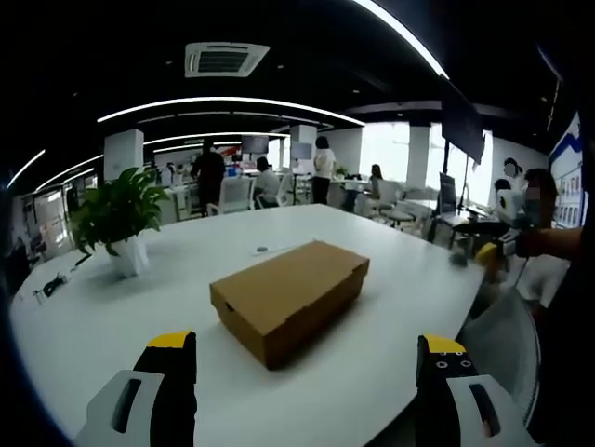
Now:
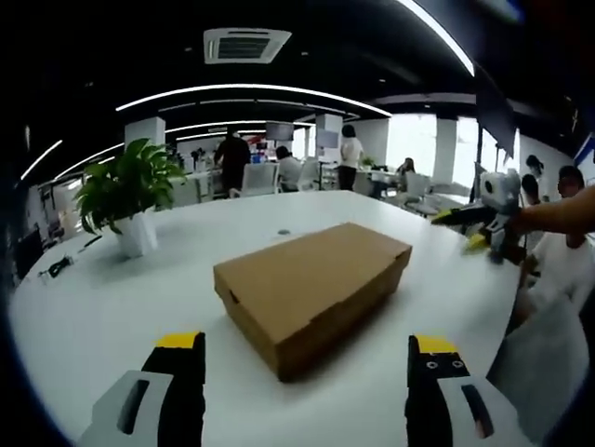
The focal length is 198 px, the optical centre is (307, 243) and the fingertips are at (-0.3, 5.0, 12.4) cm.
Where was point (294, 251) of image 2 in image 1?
[273, 268]
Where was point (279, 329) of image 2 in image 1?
[265, 324]
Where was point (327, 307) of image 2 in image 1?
[298, 310]
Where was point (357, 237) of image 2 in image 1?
[323, 254]
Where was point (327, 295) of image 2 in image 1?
[299, 300]
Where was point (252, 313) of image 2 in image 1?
[243, 315]
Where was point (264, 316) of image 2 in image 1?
[254, 318]
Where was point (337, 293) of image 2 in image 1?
[306, 299]
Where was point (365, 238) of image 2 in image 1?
[330, 254]
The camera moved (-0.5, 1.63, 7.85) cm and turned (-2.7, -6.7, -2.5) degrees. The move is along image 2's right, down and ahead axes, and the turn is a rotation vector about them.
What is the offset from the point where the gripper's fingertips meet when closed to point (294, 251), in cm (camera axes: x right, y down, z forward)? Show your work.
Same point in image 1: (273, 268)
Lens distortion: small
With the camera's turn undone = (273, 268) rotated by (2.7, 6.7, 2.5) degrees = (296, 257)
Shift in y = 257 - 251 = 6 px, too small to triangulate
Estimated depth: about 29.8 cm
Right of the camera = (x - centre x) * depth / focal length = (294 - 307) * 29.8 / 198 = -2.0 cm
Down from the camera = (y - centre y) * depth / focal length = (251 - 243) * 29.8 / 198 = 1.2 cm
Offset = (right, down, depth) - fingertips = (-2.0, 1.2, 29.8) - (-0.3, 5.0, 12.4) = (-1.7, -3.8, 17.4) cm
If I closed now, would that point be between the fingertips? no
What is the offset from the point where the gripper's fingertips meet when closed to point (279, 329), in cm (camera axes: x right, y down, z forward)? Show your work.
Same point in image 1: (265, 324)
Lens distortion: too large to triangulate
Estimated depth: about 16.7 cm
Right of the camera: about -2.6 cm
Down from the camera: about 7.7 cm
Offset = (right, down, depth) - fingertips = (-2.6, 7.7, 16.7) - (-0.3, 5.0, 12.4) = (-2.3, 2.7, 4.3) cm
If I closed now, would that point be between the fingertips? no
